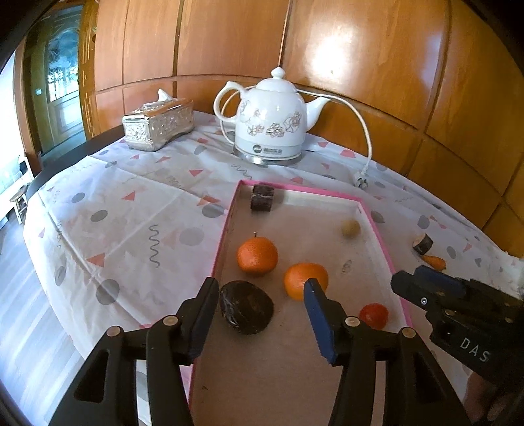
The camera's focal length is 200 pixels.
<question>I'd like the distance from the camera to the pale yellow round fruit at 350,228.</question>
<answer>~25.3 centimetres</answer>
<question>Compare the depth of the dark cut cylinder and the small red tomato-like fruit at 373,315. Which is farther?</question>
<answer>the dark cut cylinder</answer>
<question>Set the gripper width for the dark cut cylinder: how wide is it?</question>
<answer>~2.8 centimetres</answer>
